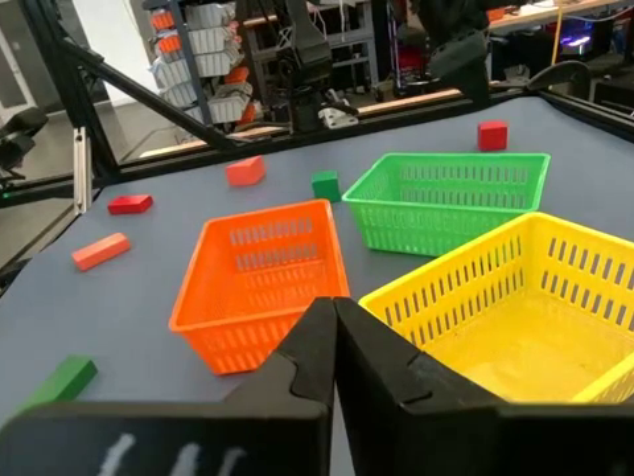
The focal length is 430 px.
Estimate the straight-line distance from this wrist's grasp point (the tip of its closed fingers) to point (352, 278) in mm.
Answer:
253

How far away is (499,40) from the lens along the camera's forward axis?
8.665ft

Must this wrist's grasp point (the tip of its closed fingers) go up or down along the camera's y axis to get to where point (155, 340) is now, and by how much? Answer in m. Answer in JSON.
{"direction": "down", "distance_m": 0.063}

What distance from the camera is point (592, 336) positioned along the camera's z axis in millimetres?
265

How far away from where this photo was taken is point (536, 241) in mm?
296

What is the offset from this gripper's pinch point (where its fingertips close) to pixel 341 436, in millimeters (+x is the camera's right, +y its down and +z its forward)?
(10, 90, 124)

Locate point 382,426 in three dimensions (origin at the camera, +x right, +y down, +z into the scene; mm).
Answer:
(10, 29, 66)

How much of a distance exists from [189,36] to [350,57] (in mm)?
1726

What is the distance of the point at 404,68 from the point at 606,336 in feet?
12.024

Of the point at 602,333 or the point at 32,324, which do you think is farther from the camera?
the point at 32,324

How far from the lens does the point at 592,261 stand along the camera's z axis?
269 mm

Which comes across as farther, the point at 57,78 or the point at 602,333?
the point at 57,78

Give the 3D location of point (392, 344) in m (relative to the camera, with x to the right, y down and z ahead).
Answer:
(0.013, 0.019, 0.077)

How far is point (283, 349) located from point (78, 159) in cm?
70.5

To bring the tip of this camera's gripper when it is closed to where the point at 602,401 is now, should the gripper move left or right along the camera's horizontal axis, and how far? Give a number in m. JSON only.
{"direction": "right", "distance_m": 0.119}

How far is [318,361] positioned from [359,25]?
401.8cm

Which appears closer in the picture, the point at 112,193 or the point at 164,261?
the point at 164,261

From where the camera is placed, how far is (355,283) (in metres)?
0.354

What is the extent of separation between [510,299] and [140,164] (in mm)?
662

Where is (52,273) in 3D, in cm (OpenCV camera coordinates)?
(-30.3, 4.0, 46.6)

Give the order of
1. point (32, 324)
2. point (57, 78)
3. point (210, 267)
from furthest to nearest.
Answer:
point (57, 78) > point (32, 324) > point (210, 267)

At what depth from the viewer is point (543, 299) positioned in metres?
0.297

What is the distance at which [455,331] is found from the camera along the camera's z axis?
28.4 cm

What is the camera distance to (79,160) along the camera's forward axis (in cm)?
65.0

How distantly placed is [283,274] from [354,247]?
0.237 ft

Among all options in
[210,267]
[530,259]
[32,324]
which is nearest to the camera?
[530,259]

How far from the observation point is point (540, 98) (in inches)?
26.84
